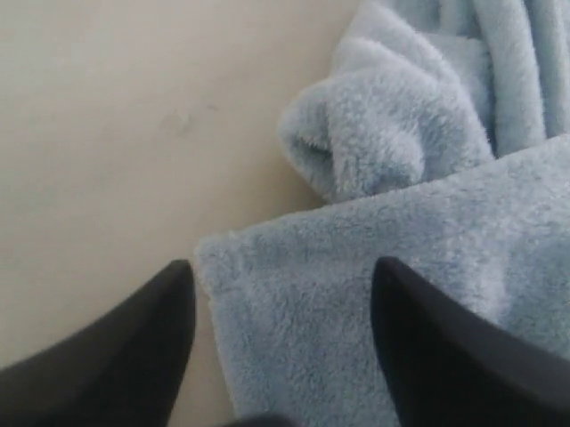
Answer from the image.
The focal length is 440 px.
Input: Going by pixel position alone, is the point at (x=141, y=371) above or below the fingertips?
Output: below
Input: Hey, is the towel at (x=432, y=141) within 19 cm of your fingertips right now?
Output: yes
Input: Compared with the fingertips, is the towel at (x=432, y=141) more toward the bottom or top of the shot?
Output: top
